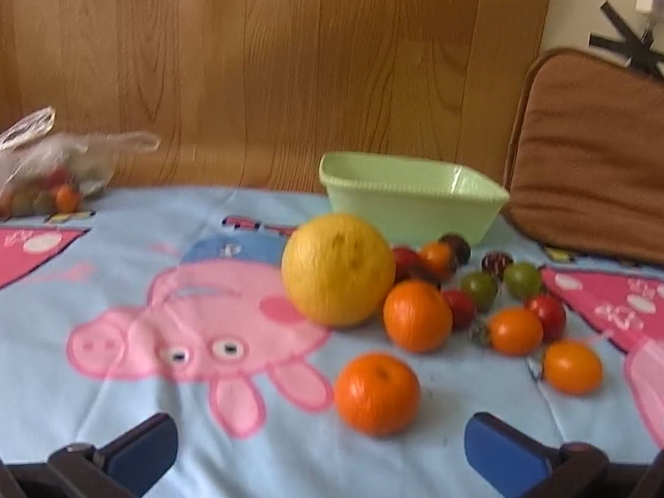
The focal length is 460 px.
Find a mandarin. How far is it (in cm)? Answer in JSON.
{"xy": [378, 393], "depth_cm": 19.1}
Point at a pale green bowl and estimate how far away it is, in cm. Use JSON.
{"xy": [408, 196], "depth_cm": 36.1}
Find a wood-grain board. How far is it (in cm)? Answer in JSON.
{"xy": [267, 30], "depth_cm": 45.8}
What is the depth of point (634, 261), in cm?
40.6
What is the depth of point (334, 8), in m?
0.436
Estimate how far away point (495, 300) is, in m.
0.314
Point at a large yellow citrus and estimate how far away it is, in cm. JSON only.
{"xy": [339, 270], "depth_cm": 24.7}
